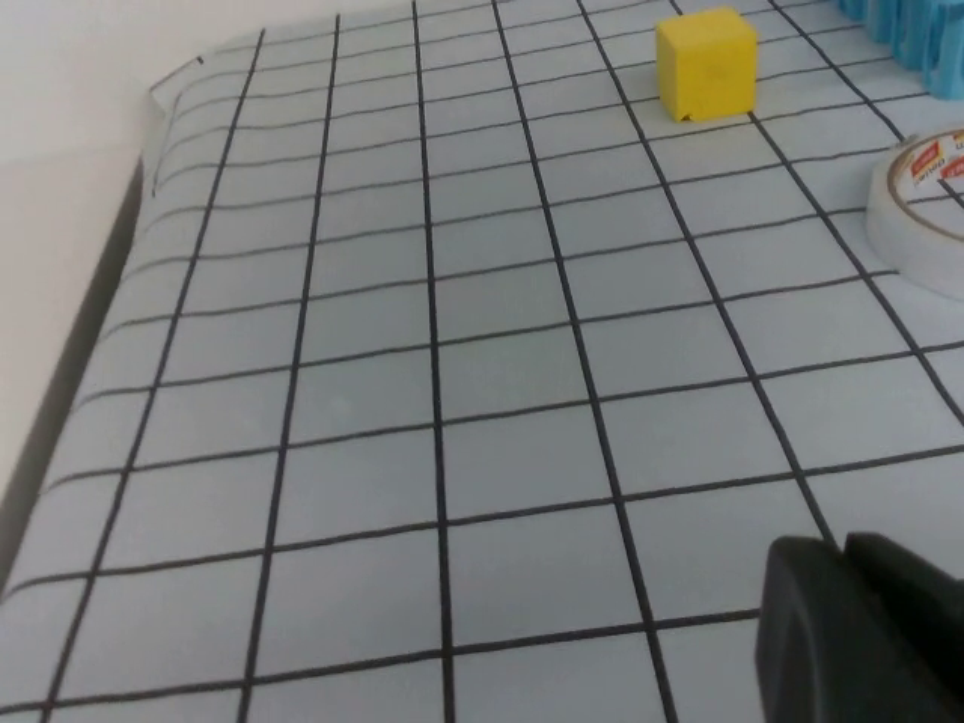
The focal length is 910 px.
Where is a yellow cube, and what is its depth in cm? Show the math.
Location: (705, 61)
Opposite edges: (656, 66), (756, 62)
Size in the image = sqrt((756 - 656)^2 + (66 - 62)^2) = 100 px
Real size ≈ 5.1 cm
Distance = focal length * real size / size in the image = 910 * 5.1 / 100 = 46.4 cm
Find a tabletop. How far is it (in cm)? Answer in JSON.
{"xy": [452, 378], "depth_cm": 33.6}
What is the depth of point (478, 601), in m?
0.254
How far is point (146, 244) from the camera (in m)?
0.449
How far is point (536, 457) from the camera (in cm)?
29.8
